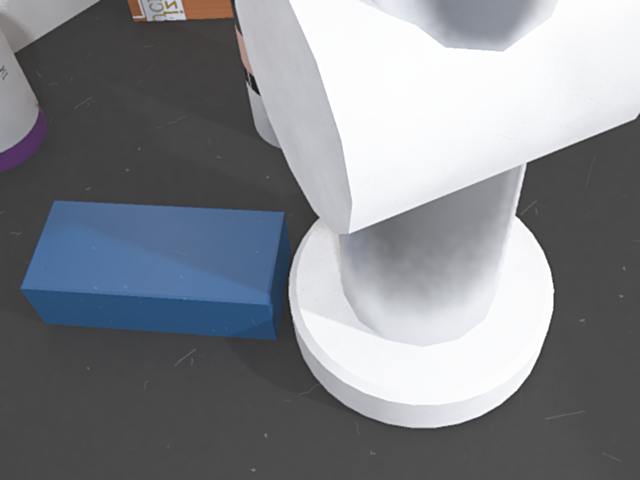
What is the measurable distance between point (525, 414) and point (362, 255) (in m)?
0.12

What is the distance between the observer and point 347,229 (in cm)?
24.2

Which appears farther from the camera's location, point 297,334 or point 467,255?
point 297,334

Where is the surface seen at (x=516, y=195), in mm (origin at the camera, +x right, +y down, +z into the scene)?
(76, -17, 302)

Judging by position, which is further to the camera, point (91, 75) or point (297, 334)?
point (91, 75)

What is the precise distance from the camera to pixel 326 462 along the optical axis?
36.6cm

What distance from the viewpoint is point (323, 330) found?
0.37m

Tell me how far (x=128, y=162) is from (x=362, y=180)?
0.29 m

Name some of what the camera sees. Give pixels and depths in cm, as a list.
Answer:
- block [161, 269]: 38.8 cm

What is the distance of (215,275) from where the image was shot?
1.258ft

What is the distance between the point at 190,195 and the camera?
463mm

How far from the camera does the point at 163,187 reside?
0.47 metres

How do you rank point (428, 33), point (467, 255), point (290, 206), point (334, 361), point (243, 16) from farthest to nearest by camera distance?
point (290, 206) > point (334, 361) > point (467, 255) > point (243, 16) > point (428, 33)

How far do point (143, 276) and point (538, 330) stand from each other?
19.1 centimetres

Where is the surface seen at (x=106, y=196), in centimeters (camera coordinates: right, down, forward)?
(-12.7, -2.6, 46.7)

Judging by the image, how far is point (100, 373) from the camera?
15.76 inches

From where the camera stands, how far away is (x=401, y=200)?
237 mm

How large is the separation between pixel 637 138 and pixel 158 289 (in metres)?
0.29
